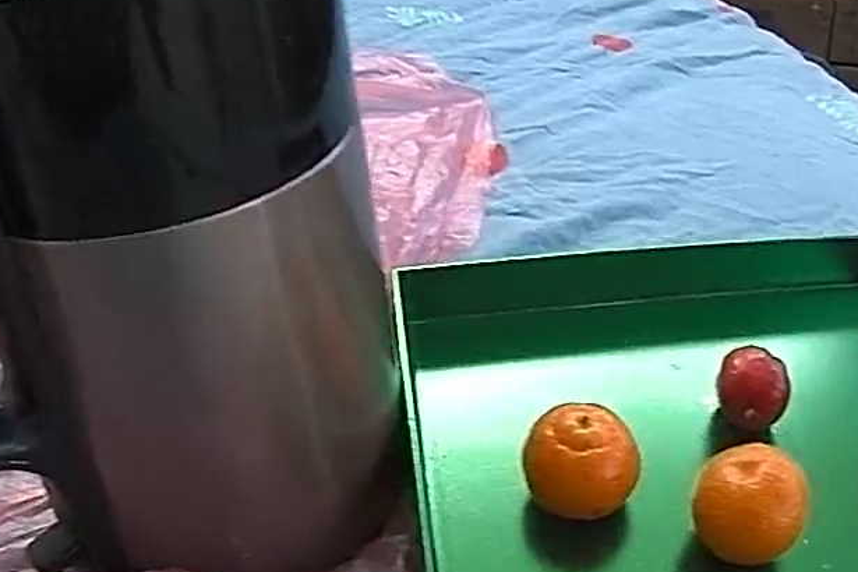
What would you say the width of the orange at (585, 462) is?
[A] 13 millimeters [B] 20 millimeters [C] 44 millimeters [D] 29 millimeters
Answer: C
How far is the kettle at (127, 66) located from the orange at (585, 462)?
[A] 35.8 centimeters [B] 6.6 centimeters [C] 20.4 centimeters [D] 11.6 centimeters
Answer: C
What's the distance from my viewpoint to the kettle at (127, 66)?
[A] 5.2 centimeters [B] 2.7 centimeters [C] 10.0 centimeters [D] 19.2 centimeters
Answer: D
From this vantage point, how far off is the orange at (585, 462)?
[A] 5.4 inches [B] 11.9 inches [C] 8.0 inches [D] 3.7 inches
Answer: B
